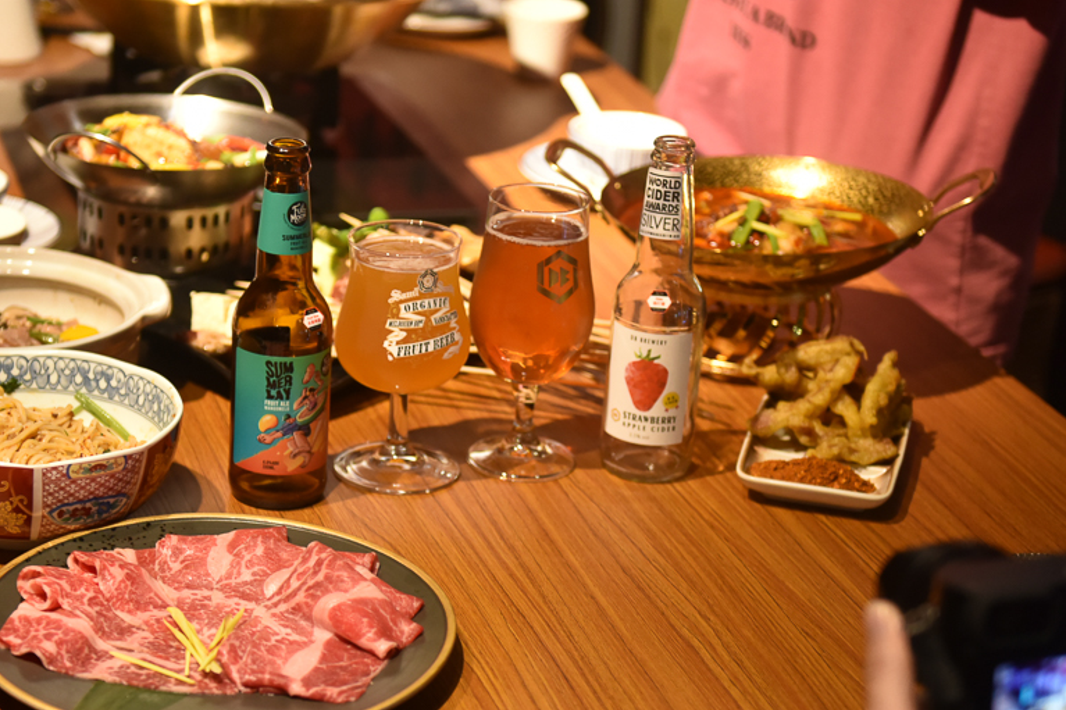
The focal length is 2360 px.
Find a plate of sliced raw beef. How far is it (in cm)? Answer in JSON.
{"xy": [231, 614], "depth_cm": 130.8}
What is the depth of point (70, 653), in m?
1.268
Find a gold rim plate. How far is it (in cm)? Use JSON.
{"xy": [209, 706], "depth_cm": 124.9}
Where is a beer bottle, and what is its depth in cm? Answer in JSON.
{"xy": [281, 352], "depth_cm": 140.2}
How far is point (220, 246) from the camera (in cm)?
179.1
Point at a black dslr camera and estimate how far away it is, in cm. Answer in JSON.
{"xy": [1048, 663], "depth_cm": 104.7}
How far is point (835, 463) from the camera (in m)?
1.515
